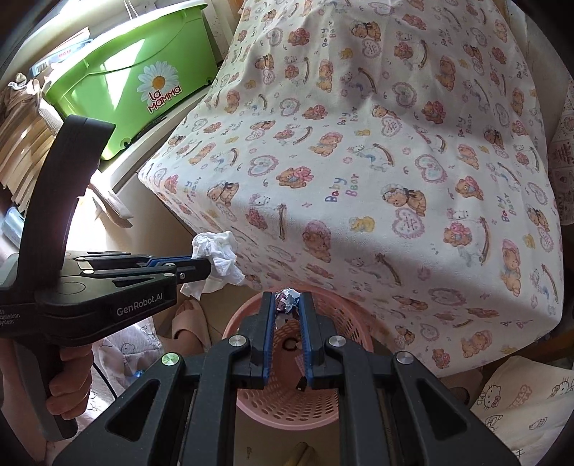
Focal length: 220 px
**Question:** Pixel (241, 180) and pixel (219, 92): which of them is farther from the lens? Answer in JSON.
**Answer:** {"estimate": "pixel (219, 92)"}

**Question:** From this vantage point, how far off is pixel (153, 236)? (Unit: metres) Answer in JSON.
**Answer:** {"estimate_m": 0.455}

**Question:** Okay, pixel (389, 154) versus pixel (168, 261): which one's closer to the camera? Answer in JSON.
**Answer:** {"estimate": "pixel (168, 261)"}

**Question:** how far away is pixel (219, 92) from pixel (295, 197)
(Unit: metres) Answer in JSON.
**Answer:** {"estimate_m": 0.285}

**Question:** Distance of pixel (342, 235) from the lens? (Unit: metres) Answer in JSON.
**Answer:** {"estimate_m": 0.153}

